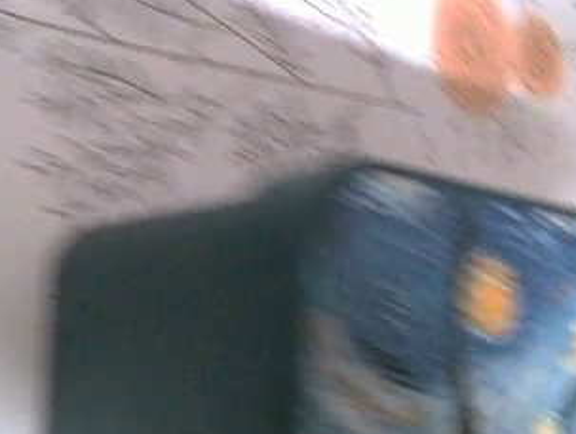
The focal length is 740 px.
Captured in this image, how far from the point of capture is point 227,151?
0.591 ft

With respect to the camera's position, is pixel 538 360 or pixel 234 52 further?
pixel 234 52

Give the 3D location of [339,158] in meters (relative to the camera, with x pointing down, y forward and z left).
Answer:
(-0.015, 0.206, -0.013)

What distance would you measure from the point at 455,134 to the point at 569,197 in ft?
0.238

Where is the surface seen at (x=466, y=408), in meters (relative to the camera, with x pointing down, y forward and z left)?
(0.028, 0.109, -0.026)

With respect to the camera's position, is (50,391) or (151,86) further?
(151,86)

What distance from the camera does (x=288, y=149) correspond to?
194mm

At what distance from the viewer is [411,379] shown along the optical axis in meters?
0.101

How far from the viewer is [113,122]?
0.521ft

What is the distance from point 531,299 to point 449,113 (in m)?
0.130

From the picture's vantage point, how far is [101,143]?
6.16 inches

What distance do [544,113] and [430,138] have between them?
70 mm

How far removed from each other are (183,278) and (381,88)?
12.9 cm

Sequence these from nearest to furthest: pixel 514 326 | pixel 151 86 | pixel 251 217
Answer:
pixel 251 217 < pixel 514 326 < pixel 151 86

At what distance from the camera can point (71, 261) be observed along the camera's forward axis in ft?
0.461

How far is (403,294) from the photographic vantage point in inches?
3.99

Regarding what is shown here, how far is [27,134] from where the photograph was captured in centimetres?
14.5

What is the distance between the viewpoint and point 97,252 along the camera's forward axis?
0.133 meters

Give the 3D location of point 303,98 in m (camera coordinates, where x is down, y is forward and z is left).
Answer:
(-0.031, 0.200, -0.003)

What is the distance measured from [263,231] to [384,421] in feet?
0.097

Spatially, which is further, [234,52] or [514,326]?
[234,52]

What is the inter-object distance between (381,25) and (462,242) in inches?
5.04

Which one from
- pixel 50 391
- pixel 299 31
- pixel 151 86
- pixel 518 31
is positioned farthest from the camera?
pixel 518 31
